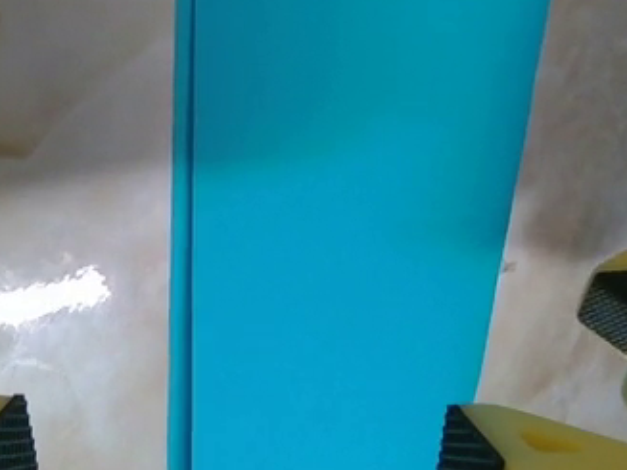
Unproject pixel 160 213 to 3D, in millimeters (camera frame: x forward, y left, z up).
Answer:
(115, 24, 3)

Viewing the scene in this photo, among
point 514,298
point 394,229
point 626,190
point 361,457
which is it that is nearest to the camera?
point 394,229

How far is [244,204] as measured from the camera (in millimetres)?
128

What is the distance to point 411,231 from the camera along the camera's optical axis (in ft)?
0.546

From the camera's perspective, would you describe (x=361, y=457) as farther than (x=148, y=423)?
Yes

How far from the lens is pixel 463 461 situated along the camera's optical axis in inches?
3.61

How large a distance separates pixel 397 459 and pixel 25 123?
0.137m

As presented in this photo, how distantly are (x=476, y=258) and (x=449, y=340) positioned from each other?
2.2 centimetres

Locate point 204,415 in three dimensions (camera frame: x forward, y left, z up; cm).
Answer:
(14.0, 2.0, -3.3)

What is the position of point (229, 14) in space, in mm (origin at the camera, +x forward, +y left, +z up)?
(111, 13, 33)

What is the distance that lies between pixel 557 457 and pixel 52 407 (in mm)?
72

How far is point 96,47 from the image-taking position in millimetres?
97

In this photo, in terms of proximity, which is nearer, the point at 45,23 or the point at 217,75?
the point at 45,23

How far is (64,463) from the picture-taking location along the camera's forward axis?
11.9 cm

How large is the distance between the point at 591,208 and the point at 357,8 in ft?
0.423

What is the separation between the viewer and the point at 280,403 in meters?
0.155

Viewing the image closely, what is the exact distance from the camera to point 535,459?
8.0cm

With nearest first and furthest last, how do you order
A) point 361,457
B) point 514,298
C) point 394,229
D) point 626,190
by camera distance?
point 394,229
point 361,457
point 514,298
point 626,190

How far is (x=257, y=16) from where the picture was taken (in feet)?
0.379

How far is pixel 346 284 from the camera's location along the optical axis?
156 mm

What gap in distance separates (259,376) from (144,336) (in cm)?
3.2

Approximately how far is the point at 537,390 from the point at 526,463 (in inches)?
7.03

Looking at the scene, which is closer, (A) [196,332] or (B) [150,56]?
(B) [150,56]
